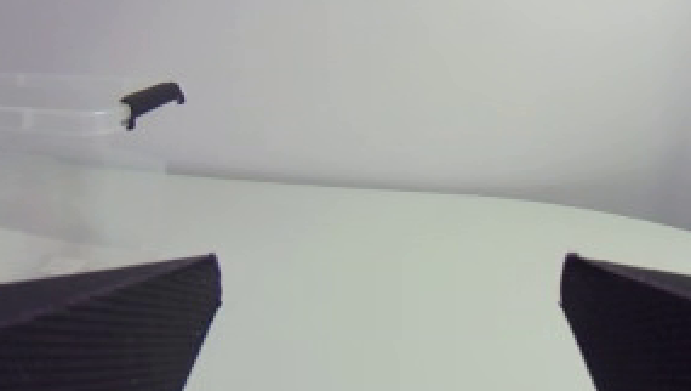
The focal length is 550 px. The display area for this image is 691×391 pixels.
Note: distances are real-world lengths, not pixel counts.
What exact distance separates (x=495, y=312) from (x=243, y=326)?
0.728 feet

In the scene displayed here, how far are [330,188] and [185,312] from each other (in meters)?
0.716

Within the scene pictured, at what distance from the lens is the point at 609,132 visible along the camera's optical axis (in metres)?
0.776

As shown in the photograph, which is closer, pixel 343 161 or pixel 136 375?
pixel 136 375

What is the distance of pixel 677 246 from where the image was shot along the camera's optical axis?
0.612 metres

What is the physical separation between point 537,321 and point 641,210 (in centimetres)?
47.6

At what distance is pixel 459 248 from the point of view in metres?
0.616

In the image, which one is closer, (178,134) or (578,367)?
(578,367)

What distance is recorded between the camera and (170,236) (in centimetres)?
60.1

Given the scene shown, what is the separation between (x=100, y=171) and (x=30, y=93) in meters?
0.242

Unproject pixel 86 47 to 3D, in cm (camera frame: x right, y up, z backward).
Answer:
(-41.6, 22.1, -78.4)

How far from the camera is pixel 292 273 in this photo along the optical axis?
1.780 ft

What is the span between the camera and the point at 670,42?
0.723 meters

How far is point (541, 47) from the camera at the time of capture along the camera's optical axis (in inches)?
29.26

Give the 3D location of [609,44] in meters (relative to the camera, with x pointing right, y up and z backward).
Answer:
(0.393, 0.219, -0.733)

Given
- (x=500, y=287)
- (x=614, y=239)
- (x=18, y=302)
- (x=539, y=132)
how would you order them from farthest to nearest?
(x=539, y=132)
(x=614, y=239)
(x=500, y=287)
(x=18, y=302)

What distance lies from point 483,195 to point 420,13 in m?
0.289

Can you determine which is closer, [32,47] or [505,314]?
[505,314]

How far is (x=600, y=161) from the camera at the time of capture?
792 mm

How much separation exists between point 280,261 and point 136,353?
49.8cm

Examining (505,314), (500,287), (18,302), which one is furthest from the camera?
(500,287)

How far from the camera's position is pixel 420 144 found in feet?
2.633

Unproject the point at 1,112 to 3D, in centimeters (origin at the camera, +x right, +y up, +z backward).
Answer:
(-26.3, 5.3, -35.7)
